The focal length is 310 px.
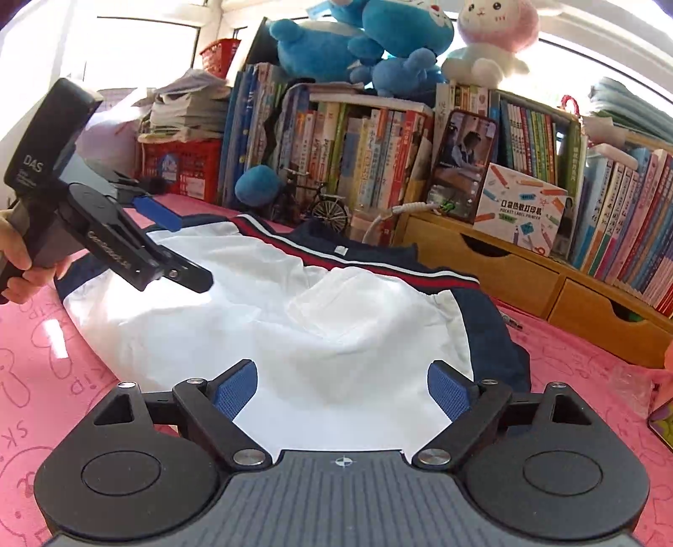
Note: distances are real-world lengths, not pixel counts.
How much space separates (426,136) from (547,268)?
26.2cm

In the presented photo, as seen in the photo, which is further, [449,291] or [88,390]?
[449,291]

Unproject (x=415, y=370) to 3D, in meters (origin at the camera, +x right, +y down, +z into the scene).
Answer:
(0.053, 0.059, 0.226)

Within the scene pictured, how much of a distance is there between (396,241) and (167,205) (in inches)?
18.00

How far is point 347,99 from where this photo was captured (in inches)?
17.25

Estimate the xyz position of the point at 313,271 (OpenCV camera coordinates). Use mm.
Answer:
(-32, -21, 337)

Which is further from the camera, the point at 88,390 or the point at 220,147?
the point at 220,147

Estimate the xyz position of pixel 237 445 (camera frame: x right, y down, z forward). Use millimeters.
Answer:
(-23, 34, 61)

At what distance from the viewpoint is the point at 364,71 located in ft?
1.394

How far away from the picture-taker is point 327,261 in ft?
1.164

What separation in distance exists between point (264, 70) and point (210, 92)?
0.128 metres

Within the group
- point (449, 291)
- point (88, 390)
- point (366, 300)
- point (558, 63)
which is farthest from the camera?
point (558, 63)

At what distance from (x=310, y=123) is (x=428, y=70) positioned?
0.225 metres

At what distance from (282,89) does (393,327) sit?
479 mm

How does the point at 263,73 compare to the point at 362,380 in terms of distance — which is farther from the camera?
the point at 263,73

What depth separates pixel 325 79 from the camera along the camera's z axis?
1.486 feet

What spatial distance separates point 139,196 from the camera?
22.3 centimetres

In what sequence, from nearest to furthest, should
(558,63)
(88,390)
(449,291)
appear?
(88,390) → (449,291) → (558,63)

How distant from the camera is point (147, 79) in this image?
61.3cm

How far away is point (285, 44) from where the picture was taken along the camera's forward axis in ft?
1.371

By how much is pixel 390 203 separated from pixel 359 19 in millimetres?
343

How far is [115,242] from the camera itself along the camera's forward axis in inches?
5.54

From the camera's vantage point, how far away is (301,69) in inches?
17.52
